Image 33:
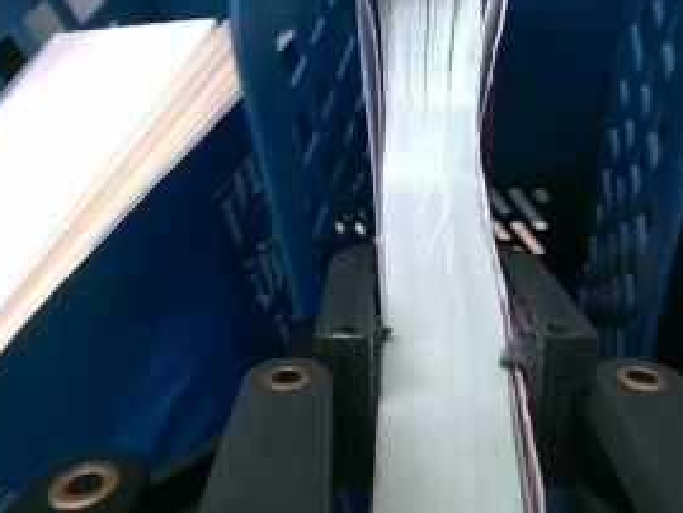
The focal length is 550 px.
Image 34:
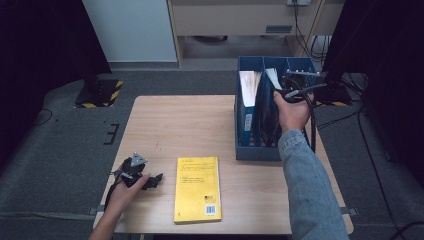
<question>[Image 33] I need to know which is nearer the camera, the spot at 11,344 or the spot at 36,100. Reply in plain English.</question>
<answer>That's the spot at 11,344.</answer>
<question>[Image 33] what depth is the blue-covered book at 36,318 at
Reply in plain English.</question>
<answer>Around 10.0 centimeters.</answer>
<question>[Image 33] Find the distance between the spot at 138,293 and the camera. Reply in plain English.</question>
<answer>Roughly 12.2 centimeters.</answer>
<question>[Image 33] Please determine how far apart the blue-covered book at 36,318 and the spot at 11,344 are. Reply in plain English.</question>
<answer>Somewhere around 0.6 centimeters.</answer>
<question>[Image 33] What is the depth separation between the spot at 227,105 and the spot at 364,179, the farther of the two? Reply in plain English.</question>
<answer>6.2 centimeters farther.</answer>
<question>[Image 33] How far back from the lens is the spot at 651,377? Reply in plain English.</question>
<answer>Estimated at 6.8 centimeters.</answer>
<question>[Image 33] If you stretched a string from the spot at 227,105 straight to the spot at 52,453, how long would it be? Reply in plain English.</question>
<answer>About 8.1 centimeters.</answer>
